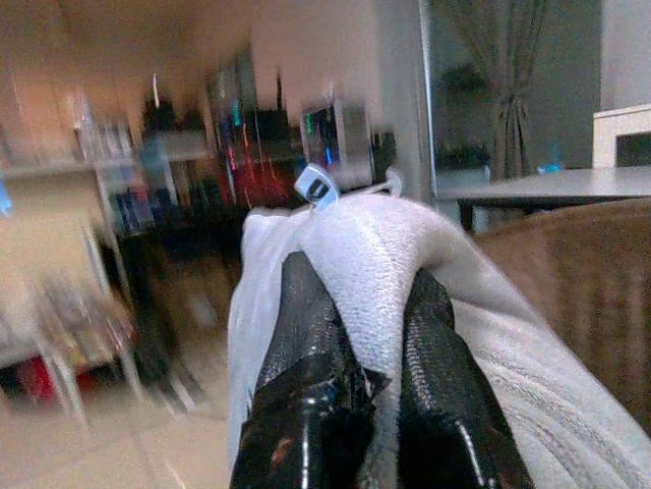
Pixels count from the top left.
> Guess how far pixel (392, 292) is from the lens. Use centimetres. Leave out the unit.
6.5
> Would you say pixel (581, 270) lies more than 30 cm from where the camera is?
yes
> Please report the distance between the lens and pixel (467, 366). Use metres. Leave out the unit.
0.061
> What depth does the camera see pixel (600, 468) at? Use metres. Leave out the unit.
0.082
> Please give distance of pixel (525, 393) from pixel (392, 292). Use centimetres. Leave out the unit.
4.9
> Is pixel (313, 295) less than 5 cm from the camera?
no
